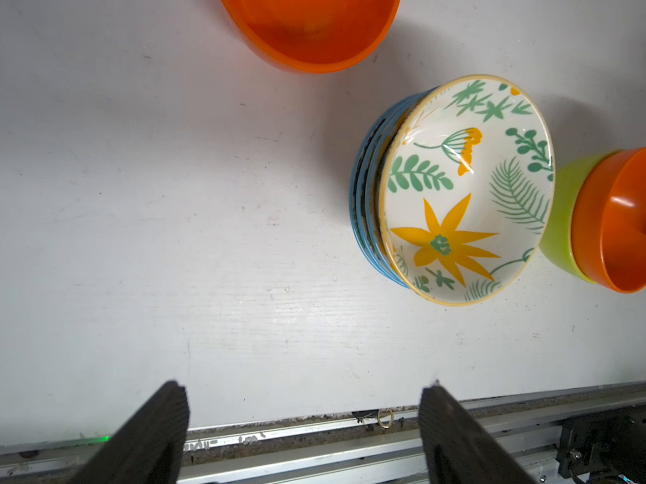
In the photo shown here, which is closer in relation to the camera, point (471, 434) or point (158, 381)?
point (471, 434)

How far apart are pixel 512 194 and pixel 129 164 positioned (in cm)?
25.1

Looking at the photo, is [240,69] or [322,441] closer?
[240,69]

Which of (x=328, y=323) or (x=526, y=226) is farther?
(x=328, y=323)

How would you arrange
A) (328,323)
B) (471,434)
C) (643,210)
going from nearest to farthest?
(471,434), (328,323), (643,210)

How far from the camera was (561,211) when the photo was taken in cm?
26.9

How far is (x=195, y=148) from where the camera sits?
0.202 metres

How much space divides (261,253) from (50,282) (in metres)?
0.134

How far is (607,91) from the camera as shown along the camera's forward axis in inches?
13.23

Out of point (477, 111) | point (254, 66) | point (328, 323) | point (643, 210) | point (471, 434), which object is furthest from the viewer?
point (643, 210)

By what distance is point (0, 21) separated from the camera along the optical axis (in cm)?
15.4

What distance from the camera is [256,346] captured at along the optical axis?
24.4cm

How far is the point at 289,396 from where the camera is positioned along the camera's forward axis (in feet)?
0.863

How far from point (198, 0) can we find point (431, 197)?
0.198 metres

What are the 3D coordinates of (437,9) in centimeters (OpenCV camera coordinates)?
(9.4, -18.0, 24.8)

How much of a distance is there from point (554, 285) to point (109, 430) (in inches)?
17.31

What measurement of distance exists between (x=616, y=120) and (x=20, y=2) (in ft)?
1.727

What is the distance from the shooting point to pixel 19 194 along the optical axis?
172mm

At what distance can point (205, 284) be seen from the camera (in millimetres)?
221

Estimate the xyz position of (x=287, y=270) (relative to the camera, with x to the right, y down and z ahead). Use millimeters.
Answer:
(-29, 21, 242)

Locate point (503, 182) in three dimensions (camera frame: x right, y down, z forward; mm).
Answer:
(120, -38, 212)

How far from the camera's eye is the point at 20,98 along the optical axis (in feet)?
0.536

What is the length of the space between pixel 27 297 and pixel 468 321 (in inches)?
14.14
